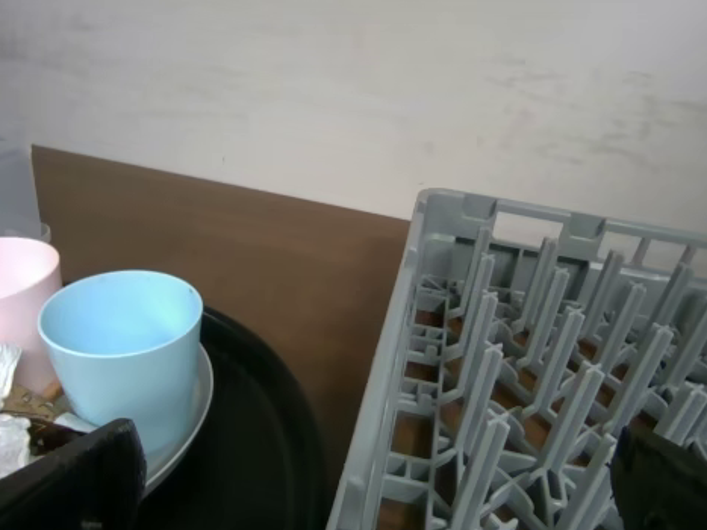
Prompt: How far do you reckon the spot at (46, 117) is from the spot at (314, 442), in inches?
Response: It's about 27 in.

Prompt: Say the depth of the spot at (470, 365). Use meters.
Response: Looks like 0.34 m.

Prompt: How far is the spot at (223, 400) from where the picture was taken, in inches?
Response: That's 13 in.

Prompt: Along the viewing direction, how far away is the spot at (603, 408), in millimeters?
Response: The depth is 339 mm.

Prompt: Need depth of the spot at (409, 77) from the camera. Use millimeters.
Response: The camera is 556 mm from the spot at (409, 77).

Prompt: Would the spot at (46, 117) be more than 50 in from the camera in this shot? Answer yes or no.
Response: No

